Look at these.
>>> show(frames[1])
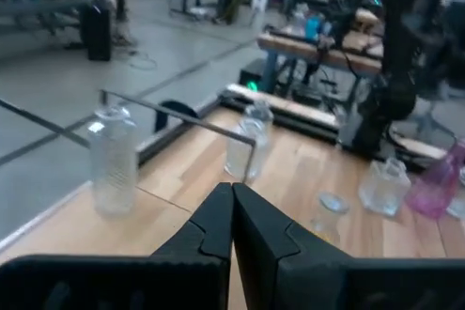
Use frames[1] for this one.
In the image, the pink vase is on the right.
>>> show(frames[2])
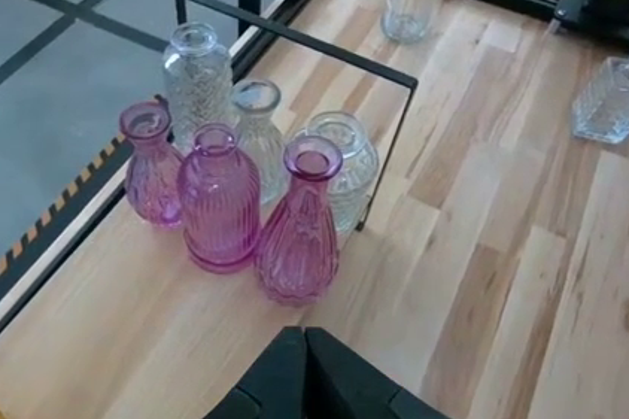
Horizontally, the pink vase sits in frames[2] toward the left.
